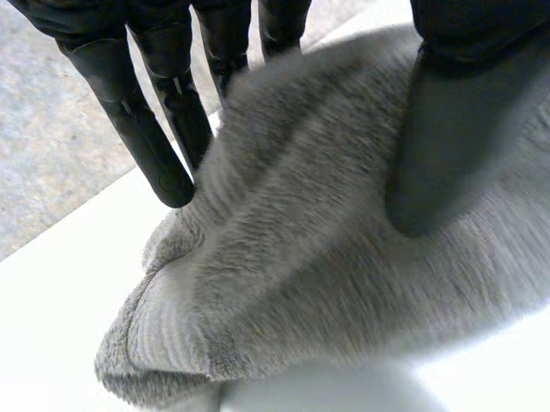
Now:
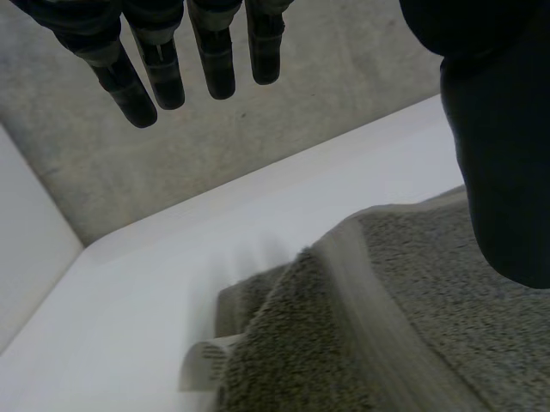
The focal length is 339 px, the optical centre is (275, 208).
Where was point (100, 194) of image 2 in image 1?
out of view
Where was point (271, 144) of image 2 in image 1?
[114, 159]
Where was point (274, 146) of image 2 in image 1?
[118, 160]
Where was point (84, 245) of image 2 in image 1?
out of view
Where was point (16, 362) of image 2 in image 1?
out of view
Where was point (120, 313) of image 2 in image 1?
out of view
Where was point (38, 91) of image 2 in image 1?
out of view
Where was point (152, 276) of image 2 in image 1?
out of view
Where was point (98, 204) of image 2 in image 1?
out of view
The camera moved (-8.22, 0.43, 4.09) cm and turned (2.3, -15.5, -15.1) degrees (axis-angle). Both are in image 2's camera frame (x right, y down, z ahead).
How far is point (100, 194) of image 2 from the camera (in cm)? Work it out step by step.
In image 1: out of view, so can't triangulate
Estimated depth ≈ 59.0 cm
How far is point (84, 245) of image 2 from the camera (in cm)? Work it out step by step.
In image 1: out of view, so can't triangulate
Estimated depth ≈ 59.9 cm
